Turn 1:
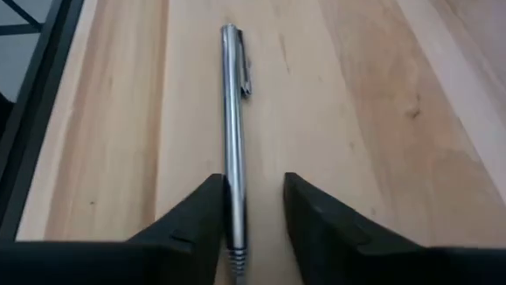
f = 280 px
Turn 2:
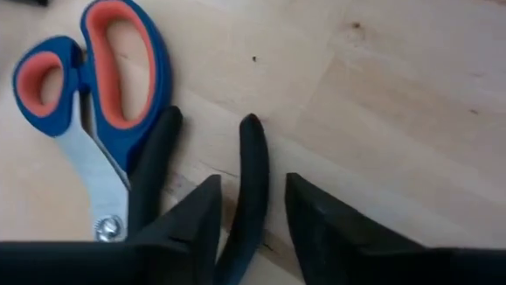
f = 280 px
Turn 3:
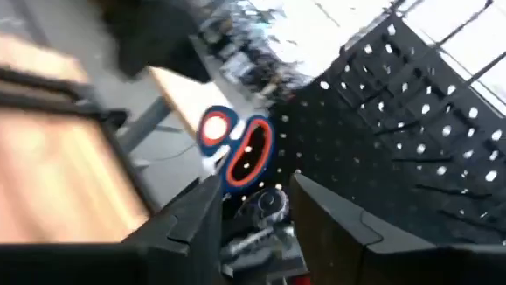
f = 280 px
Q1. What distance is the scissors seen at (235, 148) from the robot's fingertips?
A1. 7.1 inches

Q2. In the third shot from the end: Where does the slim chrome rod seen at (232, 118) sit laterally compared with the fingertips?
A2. 0.3 inches left

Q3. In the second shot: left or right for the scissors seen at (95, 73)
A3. left

